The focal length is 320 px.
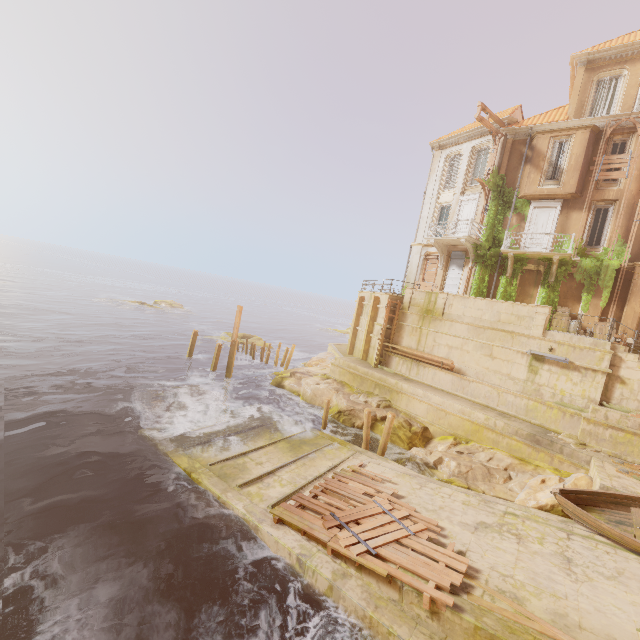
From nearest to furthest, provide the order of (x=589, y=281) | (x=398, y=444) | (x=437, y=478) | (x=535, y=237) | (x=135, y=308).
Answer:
(x=437, y=478) → (x=398, y=444) → (x=589, y=281) → (x=535, y=237) → (x=135, y=308)

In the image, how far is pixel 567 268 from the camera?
1938 cm

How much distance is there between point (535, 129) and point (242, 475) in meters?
26.3

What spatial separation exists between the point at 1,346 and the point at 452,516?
30.3 meters

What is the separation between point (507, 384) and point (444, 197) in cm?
1598

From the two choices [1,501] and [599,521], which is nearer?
[599,521]

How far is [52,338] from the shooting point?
1073 inches

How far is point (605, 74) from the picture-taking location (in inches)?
753

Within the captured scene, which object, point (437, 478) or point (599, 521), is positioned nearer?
point (599, 521)

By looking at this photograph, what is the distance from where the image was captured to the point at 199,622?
23.7 ft

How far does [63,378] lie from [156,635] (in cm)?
1788

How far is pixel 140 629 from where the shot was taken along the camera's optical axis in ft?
23.0

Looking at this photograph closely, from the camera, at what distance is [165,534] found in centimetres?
958

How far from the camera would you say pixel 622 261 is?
18062 millimetres

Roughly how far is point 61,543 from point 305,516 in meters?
6.73

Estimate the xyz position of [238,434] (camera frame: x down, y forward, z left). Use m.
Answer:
(5.37, 15.02, 3.82)

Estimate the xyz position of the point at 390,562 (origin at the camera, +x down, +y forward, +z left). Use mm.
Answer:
(6080, 8023, -1768)

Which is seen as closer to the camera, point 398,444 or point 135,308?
point 398,444

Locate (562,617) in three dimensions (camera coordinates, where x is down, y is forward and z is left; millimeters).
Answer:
(6308, 6785, -5142)

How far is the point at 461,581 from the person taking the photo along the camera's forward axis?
7.36 m

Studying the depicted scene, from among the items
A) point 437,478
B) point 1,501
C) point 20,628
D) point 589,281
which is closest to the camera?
point 20,628

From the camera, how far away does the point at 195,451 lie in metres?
12.9

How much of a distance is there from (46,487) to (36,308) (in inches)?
1456
